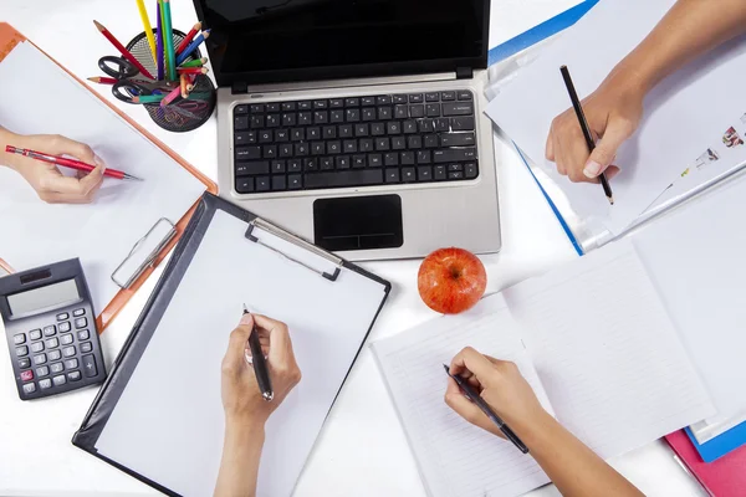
<question>I'd like the distance from the camera to the ruled notebook page near (608,351).
A) 106 mm B) 234 mm C) 515 mm D) 1133 mm</question>
<answer>D)</answer>
<question>Distance, the ruled notebook page near (608,351) to the laptop keyboard near (356,142)?
A) 79 mm B) 166 mm C) 350 mm</question>
<answer>C)</answer>
<question>Tell me how far it is between the point at (408,409) and the red pen near (69,163).
A) 929 mm B) 215 mm C) 104 mm D) 447 mm</question>
<answer>D)</answer>
<question>How long would a straight line from the point at (394,214) to the point at (373,280) be?
A) 37 mm B) 75 mm C) 18 mm</question>
<answer>B)</answer>
<question>depth of the red pen near (69,163)
A) 1138 mm B) 739 mm C) 1754 mm D) 2703 mm</question>
<answer>A)</answer>
<question>Does the gap between the lens and the point at (679,408) exceed 590 mm?
A) Yes B) No</question>
<answer>A)</answer>
<question>please estimate depth for the point at (394,214)
A) 1153 mm B) 752 mm C) 2716 mm D) 1770 mm</question>
<answer>A)</answer>
